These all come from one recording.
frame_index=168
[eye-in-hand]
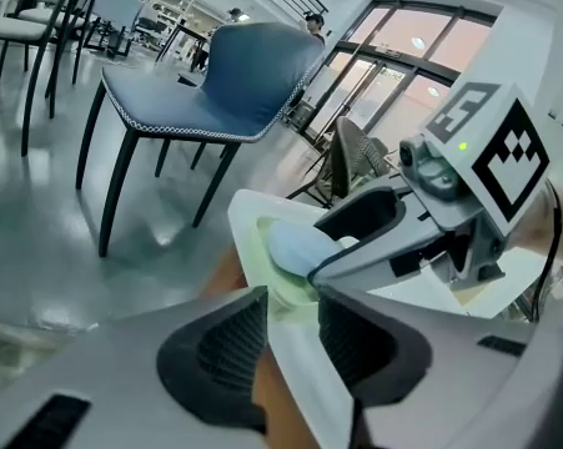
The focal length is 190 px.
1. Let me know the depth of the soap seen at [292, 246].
14.9 cm
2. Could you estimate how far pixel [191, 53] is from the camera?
282.0 cm
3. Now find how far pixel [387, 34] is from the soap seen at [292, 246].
507.7 cm
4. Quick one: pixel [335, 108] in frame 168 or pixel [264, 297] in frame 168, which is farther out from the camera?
pixel [335, 108] in frame 168
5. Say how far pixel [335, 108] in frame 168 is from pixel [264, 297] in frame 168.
435.8 cm
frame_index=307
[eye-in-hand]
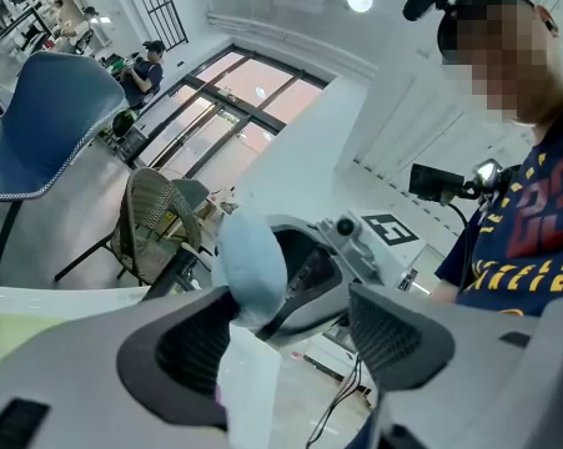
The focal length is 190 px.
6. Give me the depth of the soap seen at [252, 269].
8.3 cm
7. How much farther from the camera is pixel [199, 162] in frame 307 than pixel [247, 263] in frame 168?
312.1 cm
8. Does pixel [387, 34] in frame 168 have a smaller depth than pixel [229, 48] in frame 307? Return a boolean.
true
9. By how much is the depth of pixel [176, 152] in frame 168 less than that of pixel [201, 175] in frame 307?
230.7 cm
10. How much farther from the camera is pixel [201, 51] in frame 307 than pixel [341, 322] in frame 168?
337.8 cm
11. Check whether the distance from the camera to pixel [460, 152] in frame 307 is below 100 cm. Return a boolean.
false
